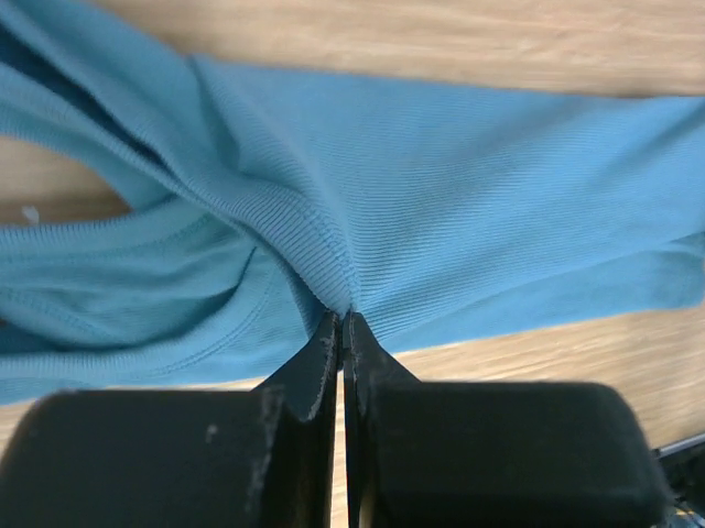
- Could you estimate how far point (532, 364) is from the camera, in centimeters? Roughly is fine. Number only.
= 31
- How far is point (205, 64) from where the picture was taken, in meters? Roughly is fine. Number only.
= 0.17
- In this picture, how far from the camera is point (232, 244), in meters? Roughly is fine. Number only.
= 0.19
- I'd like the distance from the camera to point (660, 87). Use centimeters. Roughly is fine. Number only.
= 27
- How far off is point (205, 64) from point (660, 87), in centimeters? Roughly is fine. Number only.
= 27
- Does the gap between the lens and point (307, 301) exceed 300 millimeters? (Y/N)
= N.
